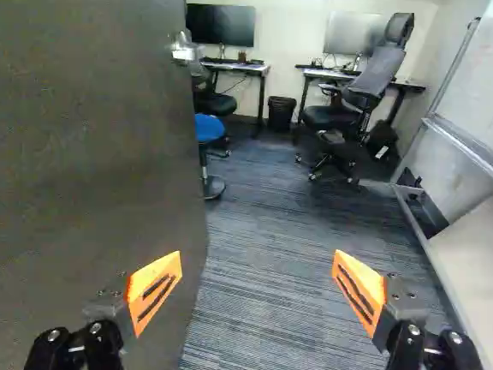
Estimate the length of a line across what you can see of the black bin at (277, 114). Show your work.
Physical size ≈ 32.8 cm
Edges: (268, 113), (292, 116)
Apparent size = sqrt((292 - 268)^2 + (116 - 113)^2) = 24 px
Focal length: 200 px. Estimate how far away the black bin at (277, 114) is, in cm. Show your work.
Depth = focal length * physical size / apparent size = 200 * 32.8 / 24 = 273.3 cm
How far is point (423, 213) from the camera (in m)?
1.676
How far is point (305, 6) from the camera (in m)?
2.189
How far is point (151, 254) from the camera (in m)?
0.479
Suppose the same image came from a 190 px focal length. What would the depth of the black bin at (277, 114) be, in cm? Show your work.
Depth = focal length * physical size / apparent size = 190 * 32.8 / 24 = 259.7 cm
